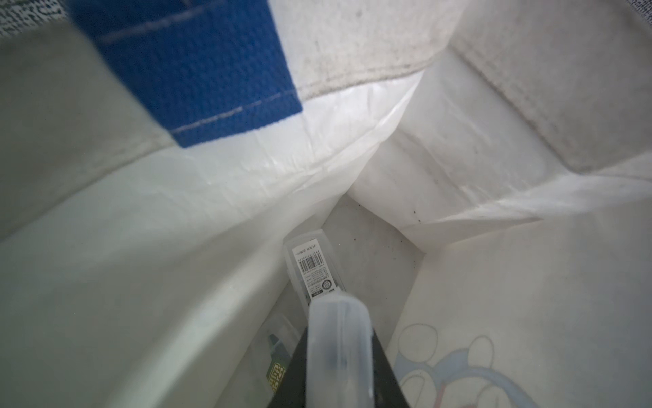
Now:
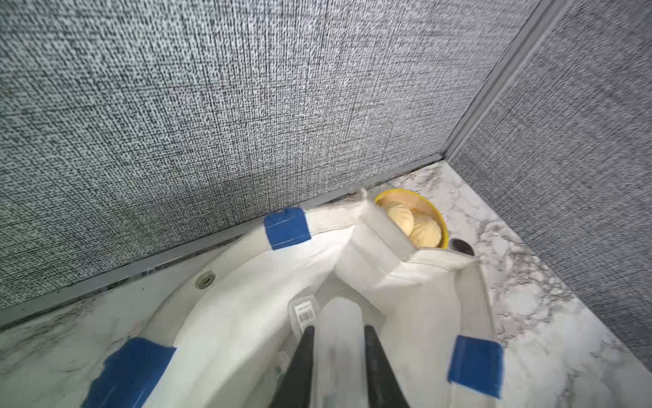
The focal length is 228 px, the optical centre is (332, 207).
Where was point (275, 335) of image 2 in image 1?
[264, 290]
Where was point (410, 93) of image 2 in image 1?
out of view
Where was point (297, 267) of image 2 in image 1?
[279, 192]
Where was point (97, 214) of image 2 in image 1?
out of view
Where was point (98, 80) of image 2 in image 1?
out of view
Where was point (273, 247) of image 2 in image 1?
[179, 137]
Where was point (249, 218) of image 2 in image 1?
hidden
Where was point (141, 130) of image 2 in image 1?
out of view
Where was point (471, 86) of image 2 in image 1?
out of view
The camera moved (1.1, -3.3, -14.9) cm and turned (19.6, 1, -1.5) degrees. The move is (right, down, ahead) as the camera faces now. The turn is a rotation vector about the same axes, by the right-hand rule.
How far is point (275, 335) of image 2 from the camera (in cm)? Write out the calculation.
Same point in image 1: (264, 290)
Lens distortion: small, but non-square pixels can throw off triangulation
Estimated depth ≈ 32.1 cm
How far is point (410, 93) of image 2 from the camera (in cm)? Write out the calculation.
Same point in image 1: out of view, so can't triangulate
Estimated depth ≈ 46.6 cm
